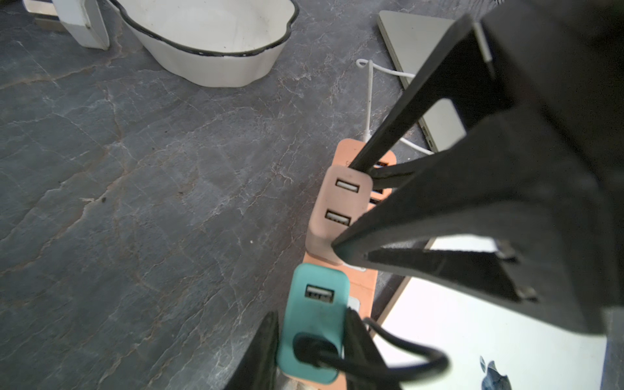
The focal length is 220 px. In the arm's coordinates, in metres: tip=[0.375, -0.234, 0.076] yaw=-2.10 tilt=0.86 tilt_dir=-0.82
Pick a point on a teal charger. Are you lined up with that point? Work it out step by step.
Teal charger: pixel (319, 286)
Spot straight below the gripper: (309, 320)
Gap right in the image ≈ 0.001 m
Gap up in the image ≈ 0.014 m
Image right, in the arm's axes = (cos(yaw), sin(yaw)) = (cos(-2.10), sin(-2.10)) = (-0.505, -0.863)
Image up, in the arm's axes = (-sin(yaw), cos(yaw)) = (0.863, -0.505)
Move = gap right × image right + gap up × image up = 0.001 × (-0.505, -0.863) + 0.014 × (0.863, -0.505) = (0.012, -0.008) m
Target = tip + move = (0.375, -0.234) + (0.012, -0.008) = (0.387, -0.242) m
Length of the move = √(0.012² + (-0.008)²) = 0.014 m
Lined up (within 0.02 m)? 0.014 < 0.02, so yes
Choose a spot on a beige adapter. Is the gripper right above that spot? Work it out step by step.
Beige adapter: pixel (341, 205)
Spot straight below the gripper: (309, 320)
Gap right in the image ≈ 0.013 m
Gap up in the image ≈ 0.048 m
Image right, in the arm's axes = (cos(yaw), sin(yaw)) = (cos(-2.10), sin(-2.10)) = (-0.505, -0.863)
Image up, in the arm's axes = (-sin(yaw), cos(yaw)) = (0.863, -0.505)
Move = gap right × image right + gap up × image up = 0.013 × (-0.505, -0.863) + 0.048 × (0.863, -0.505) = (0.035, -0.035) m
Target = tip + move = (0.375, -0.234) + (0.035, -0.035) = (0.410, -0.269) m
Length of the move = √(0.035² + (-0.035)²) = 0.049 m
Lined up (within 0.02 m)? 0.049 ≥ 0.02, so no
